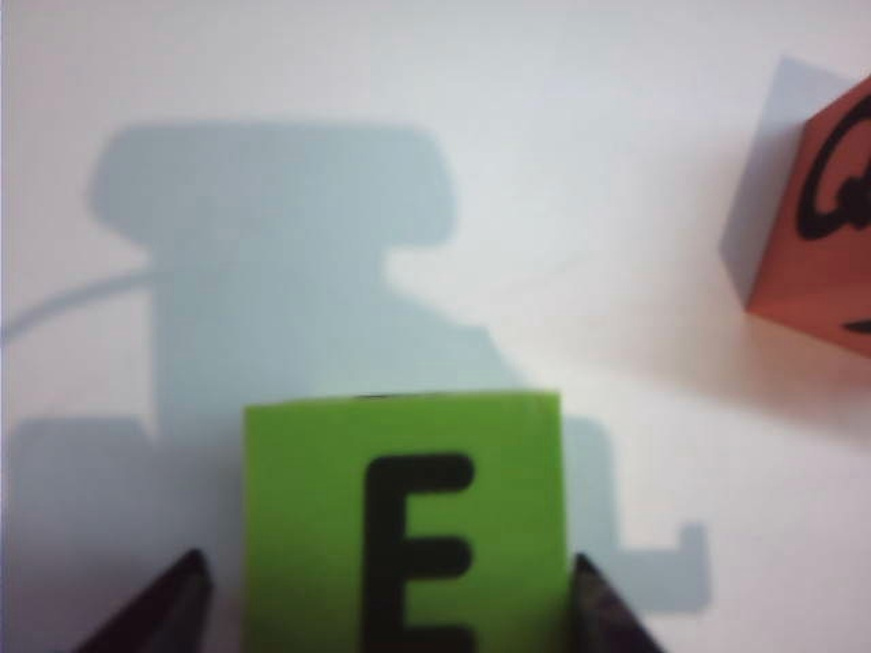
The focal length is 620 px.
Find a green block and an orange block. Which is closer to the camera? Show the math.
Green block: pixel (316, 554), depth ≈ 9.3 cm
Orange block: pixel (811, 289), depth ≈ 12.4 cm
Depths: 9.3 < 12.4
Closer to the camera: green block
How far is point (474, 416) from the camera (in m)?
0.10
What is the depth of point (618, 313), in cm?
14.8
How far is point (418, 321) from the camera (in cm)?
14.7
